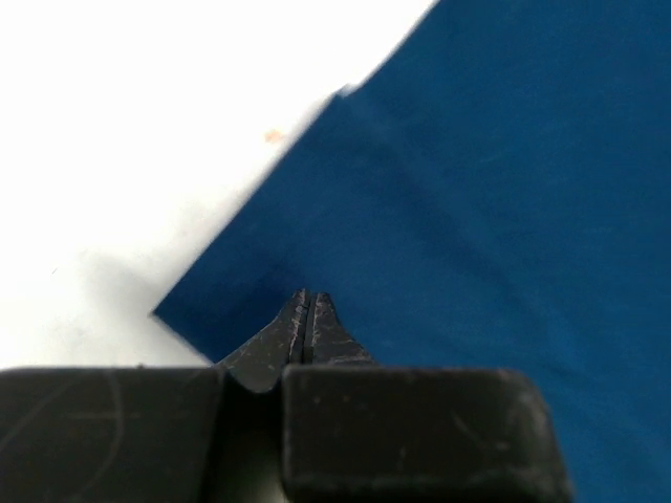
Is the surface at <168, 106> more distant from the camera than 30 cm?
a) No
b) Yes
a
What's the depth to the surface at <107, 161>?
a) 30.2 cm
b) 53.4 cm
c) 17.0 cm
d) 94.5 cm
c
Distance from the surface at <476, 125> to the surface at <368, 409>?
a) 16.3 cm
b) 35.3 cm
a
